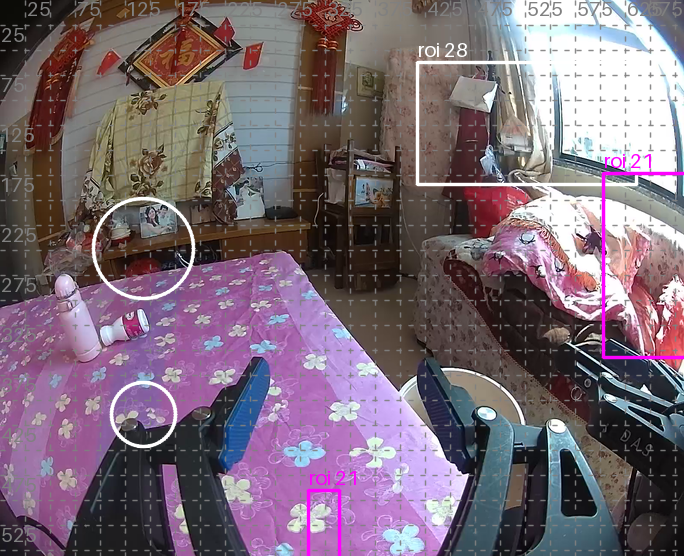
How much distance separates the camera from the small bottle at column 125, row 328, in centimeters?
about 37.8 cm

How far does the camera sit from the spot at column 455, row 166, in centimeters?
about 141.1 cm

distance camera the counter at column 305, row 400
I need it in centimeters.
about 33.3 cm

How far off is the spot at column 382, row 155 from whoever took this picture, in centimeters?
about 162.2 cm

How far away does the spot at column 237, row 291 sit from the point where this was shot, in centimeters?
about 61.7 cm

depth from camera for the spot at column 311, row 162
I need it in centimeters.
about 171.2 cm

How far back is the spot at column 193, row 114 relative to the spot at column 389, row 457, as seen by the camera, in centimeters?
about 85.5 cm

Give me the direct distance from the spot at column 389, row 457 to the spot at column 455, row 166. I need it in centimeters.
about 166.1 cm

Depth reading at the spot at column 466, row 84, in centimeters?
about 105.9 cm

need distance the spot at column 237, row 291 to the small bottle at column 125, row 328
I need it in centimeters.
about 29.7 cm

